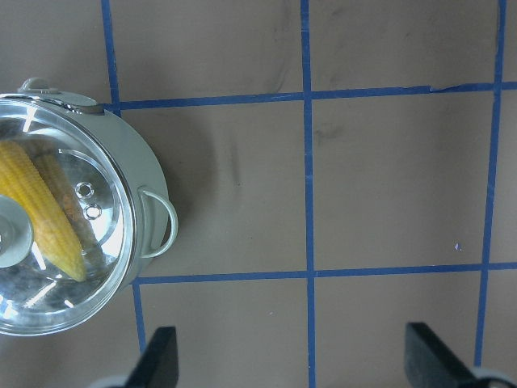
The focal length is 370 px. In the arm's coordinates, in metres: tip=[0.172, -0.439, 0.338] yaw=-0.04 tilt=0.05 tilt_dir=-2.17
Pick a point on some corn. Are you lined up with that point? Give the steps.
Corn: pixel (22, 183)
Spot straight below the gripper: (277, 202)
Gap right in the picture ≈ -0.278 m
Gap up in the picture ≈ 0.039 m
Picture right, in the arm's axes = (cos(yaw), sin(yaw)) = (cos(-0.04), sin(-0.04)) = (0.999, -0.040)
Picture up, in the arm's axes = (-sin(yaw), cos(yaw)) = (0.040, 0.999)
Move = gap right × picture right + gap up × picture up = -0.278 × (0.999, -0.040) + 0.039 × (0.040, 0.999) = (-0.276, 0.050) m
Goal = tip + move = (0.172, -0.439) + (-0.276, 0.050) = (-0.104, -0.389) m
Distance to move = √((-0.276)² + 0.050²) = 0.280 m
Lined up (within 0.02 m)? 0.280 ≥ 0.02, so no
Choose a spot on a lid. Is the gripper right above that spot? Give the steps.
Lid: pixel (67, 228)
Spot straight below the gripper: (277, 202)
Gap right in the picture ≈ -0.235 m
Gap up in the picture ≈ -0.011 m
Picture right, in the arm's axes = (cos(yaw), sin(yaw)) = (cos(-0.04), sin(-0.04)) = (0.999, -0.040)
Picture up, in the arm's axes = (-sin(yaw), cos(yaw)) = (0.040, 0.999)
Move = gap right × picture right + gap up × picture up = -0.235 × (0.999, -0.040) + (-0.011) × (0.040, 0.999) = (-0.235, -0.002) m
Goal = tip + move = (0.172, -0.439) + (-0.235, -0.002) = (-0.063, -0.441) m
Distance to move = √((-0.235)² + (-0.002)²) = 0.235 m
Lined up (within 0.02 m)? 0.235 ≥ 0.02, so no
